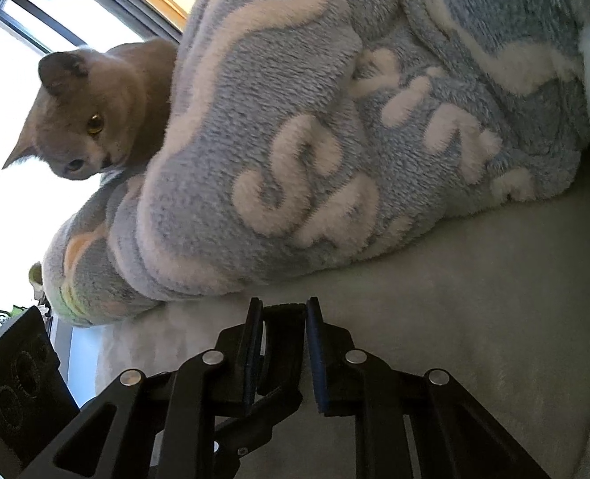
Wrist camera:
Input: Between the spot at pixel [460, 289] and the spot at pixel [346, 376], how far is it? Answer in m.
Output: 0.068 m
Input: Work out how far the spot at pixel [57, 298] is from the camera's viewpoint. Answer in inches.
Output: 7.5 in
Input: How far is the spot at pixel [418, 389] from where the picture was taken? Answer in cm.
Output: 6.8 cm
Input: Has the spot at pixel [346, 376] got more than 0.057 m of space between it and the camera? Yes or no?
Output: yes
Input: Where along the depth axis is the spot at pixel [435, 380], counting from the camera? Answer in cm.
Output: 6.5 cm
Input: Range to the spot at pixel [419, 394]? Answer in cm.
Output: 6.5 cm
